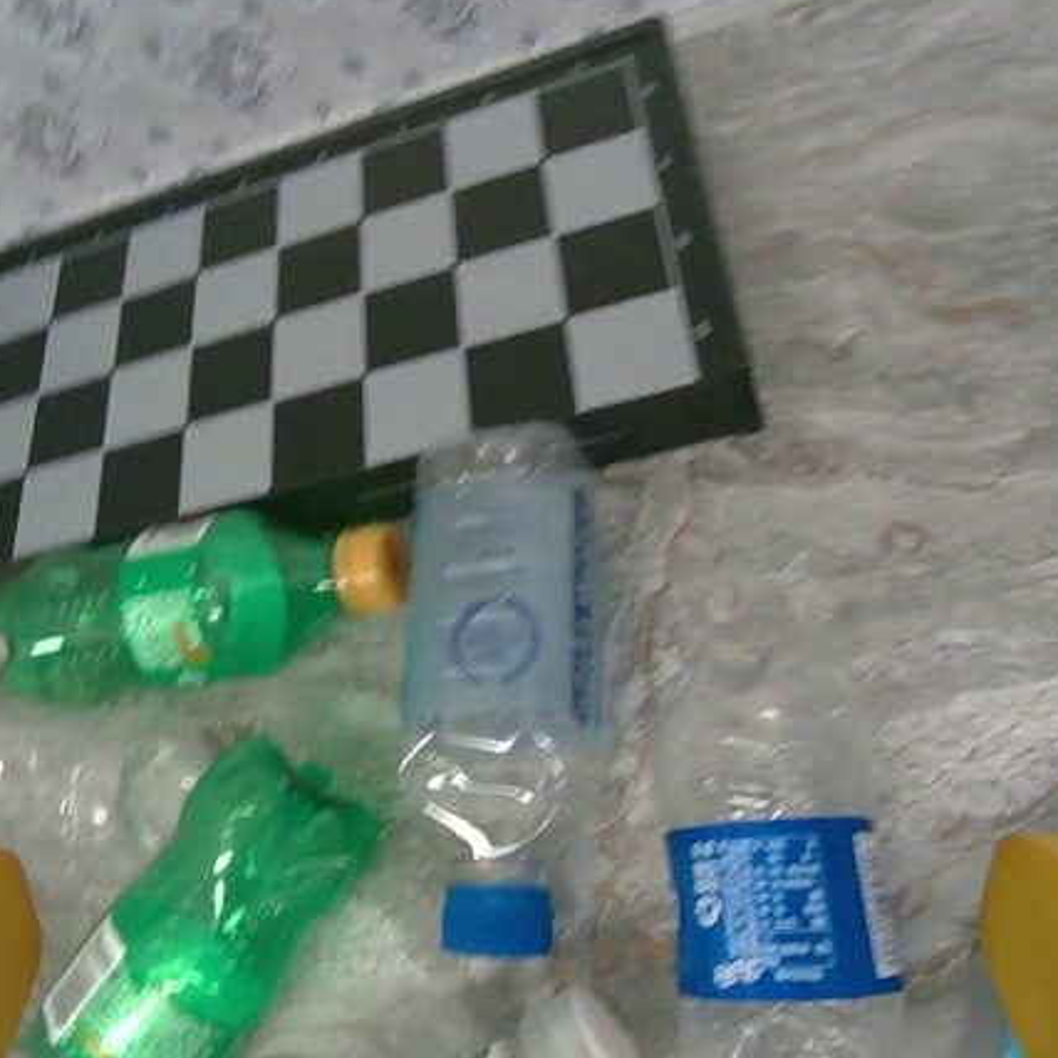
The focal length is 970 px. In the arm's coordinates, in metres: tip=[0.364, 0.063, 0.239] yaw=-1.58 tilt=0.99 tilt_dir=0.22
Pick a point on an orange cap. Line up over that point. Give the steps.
Orange cap: pixel (372, 568)
Going straight down, the gripper lands at: (742, 984)
Gap right in the image ≈ -0.106 m
Gap up in the image ≈ 0.132 m
Image right, in the arm's axes = (cos(yaw), sin(yaw)) = (cos(-1.58), sin(-1.58)) = (-0.009, -1.000)
Image up, in the arm's axes = (-sin(yaw), cos(yaw)) = (1.000, -0.009)
Move = gap right × image right + gap up × image up = -0.106 × (-0.009, -1.000) + 0.132 × (1.000, -0.009) = (0.133, 0.105) m
Target = tip + move = (0.364, 0.063) + (0.133, 0.105) = (0.497, 0.168) m
Distance to move = √(0.133² + 0.105²) = 0.169 m
Already lined up (within 0.02 m)? 0.169 ≥ 0.02, so no
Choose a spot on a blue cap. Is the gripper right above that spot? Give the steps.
Blue cap: pixel (496, 922)
Going straight down, the gripper lands at: (742, 984)
Gap right in the image ≈ -0.068 m
Gap up in the image ≈ 0.019 m
Image right, in the arm's axes = (cos(yaw), sin(yaw)) = (cos(-1.58), sin(-1.58)) = (-0.009, -1.000)
Image up, in the arm's axes = (-sin(yaw), cos(yaw)) = (1.000, -0.009)
Move = gap right × image right + gap up × image up = -0.068 × (-0.009, -1.000) + 0.019 × (1.000, -0.009) = (0.020, 0.068) m
Target = tip + move = (0.364, 0.063) + (0.020, 0.068) = (0.384, 0.131) m
Distance to move = √(0.020² + 0.068²) = 0.071 m
Lined up (within 0.02 m)? 0.071 ≥ 0.02, so no
